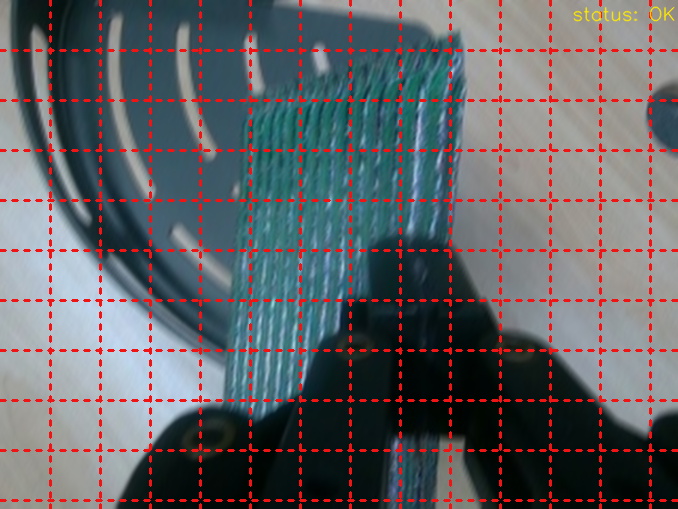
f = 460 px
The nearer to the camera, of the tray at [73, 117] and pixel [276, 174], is pixel [276, 174].
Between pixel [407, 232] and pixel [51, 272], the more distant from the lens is pixel [51, 272].
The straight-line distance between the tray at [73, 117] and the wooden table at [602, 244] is 31cm.
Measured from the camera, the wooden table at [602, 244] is 25cm away.
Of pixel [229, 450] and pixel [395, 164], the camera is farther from pixel [395, 164].
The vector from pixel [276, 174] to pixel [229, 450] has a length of 11cm.
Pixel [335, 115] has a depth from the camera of 13cm.
